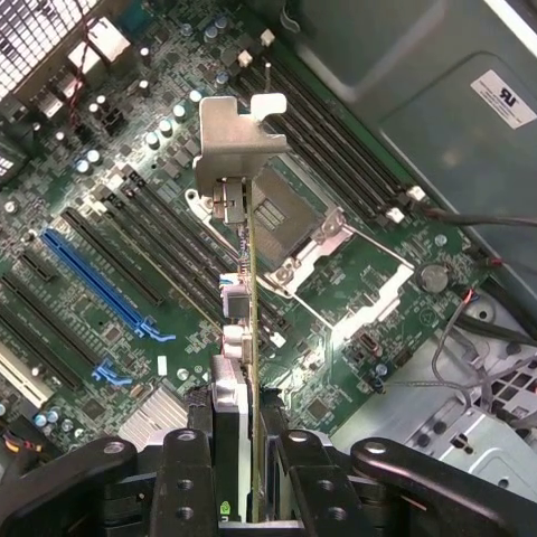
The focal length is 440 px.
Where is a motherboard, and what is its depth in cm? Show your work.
Location: (73, 302)
Edge pixels: (41, 430), (340, 104)
Size in the image = sqrt((340 - 41)^2 + (430 - 104)^2) = 442 px
True size ≈ 30.5 cm
Depth = focal length * true size / size in the image = 440 * 30.5 / 442 = 30.4 cm
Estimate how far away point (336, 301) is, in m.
0.309
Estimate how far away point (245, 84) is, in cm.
29.9
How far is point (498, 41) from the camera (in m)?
0.179
